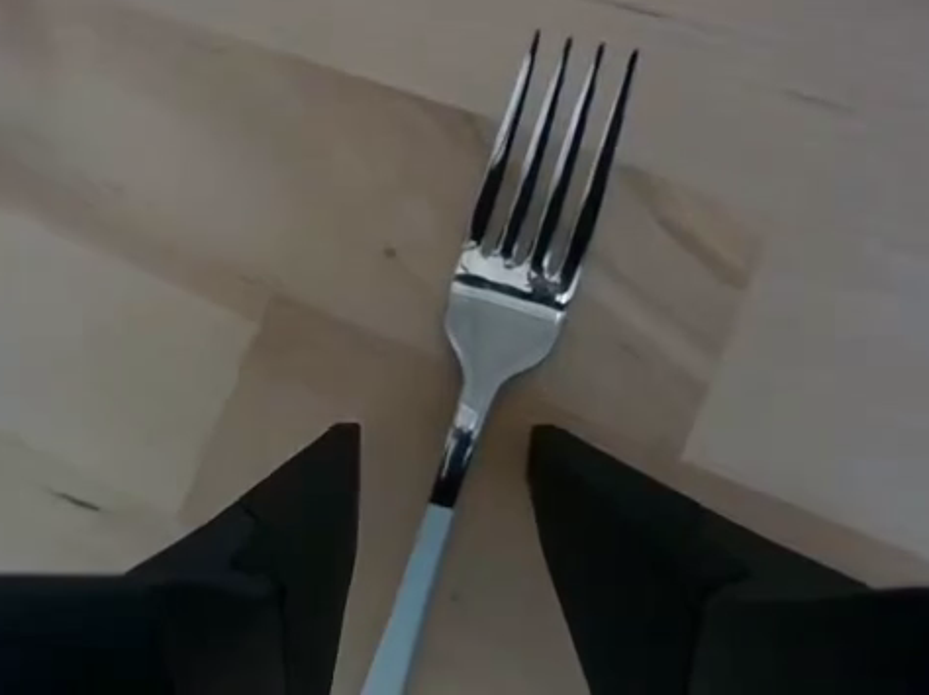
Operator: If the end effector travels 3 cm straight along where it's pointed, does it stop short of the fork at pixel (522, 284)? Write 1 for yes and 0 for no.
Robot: 0
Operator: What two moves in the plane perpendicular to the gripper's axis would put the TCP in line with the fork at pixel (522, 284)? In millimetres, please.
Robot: Shift 11 mm right and 28 mm up.
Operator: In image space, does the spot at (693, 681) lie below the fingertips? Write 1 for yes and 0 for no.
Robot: 1.
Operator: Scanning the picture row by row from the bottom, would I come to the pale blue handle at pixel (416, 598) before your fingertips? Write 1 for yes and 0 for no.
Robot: 1.
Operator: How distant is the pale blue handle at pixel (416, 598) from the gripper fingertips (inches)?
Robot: 1.0 in from the fingertips.
